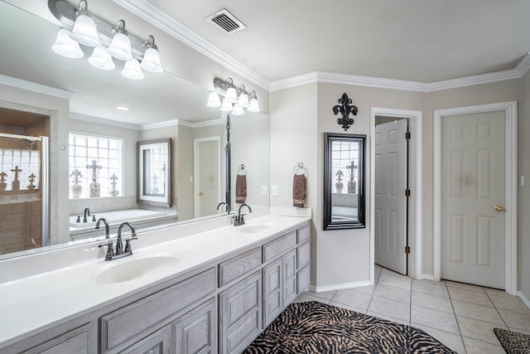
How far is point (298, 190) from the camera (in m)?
2.835
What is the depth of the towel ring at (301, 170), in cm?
288.3
